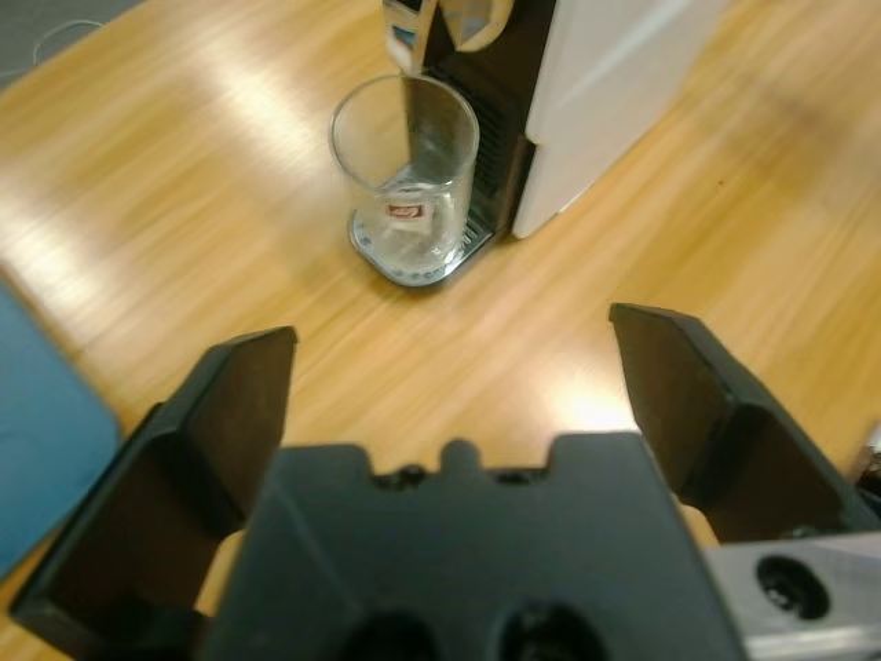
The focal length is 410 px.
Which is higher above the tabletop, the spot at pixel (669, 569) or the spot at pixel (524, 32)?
The spot at pixel (669, 569).
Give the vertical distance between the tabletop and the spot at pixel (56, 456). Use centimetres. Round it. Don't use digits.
Zero centimetres.
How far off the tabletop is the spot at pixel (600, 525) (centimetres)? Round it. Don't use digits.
Twenty-two centimetres.
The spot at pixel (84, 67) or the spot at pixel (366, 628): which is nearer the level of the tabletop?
The spot at pixel (84, 67).
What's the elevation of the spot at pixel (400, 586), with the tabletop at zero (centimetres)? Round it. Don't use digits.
Twenty-two centimetres.
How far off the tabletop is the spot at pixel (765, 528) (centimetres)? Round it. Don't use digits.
Twenty centimetres.
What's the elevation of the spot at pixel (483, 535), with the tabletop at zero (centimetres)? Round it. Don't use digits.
Twenty-two centimetres.
